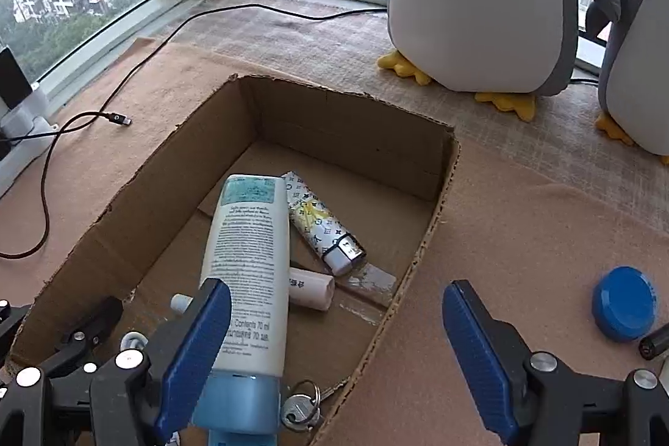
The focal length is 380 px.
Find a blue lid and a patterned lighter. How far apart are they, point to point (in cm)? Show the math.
Blue lid: at (625, 303), depth ≈ 17.6 cm
Patterned lighter: at (325, 227), depth ≈ 22.7 cm
Offset across the image ≈ 19.4 cm
Depth offset = 22.7 - 17.6 = 5.1 cm
Distance = √(offset across the image² + depth offset²) = √(19.4² + 5.1²) = 20.1 cm
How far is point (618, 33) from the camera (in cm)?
22.9
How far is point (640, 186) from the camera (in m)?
0.241
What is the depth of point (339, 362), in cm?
19.0
